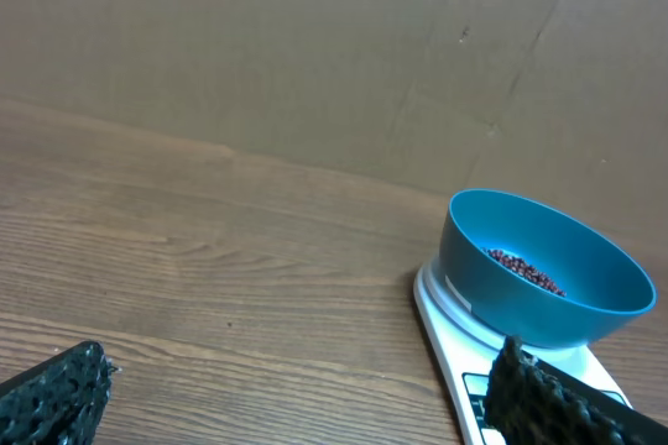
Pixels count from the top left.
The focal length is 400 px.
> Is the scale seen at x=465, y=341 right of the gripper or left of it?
right
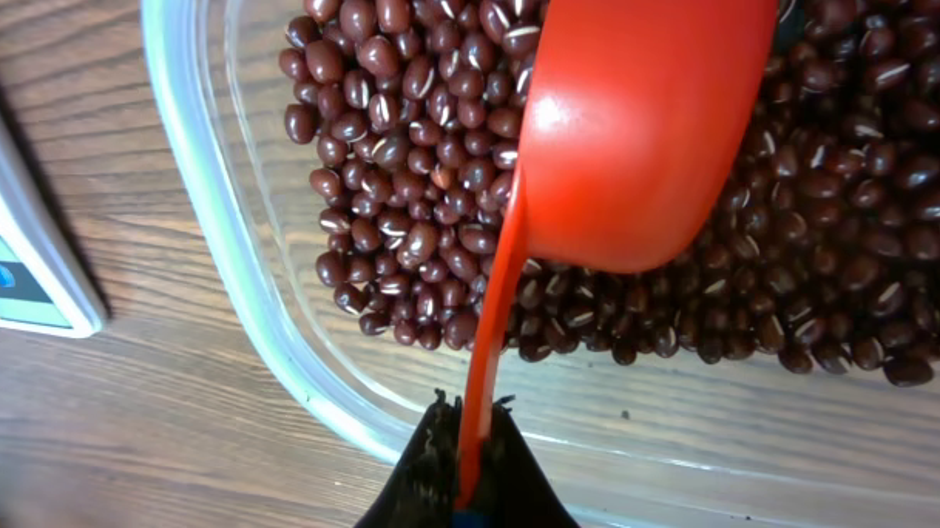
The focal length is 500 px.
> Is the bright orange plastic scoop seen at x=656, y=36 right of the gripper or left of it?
right
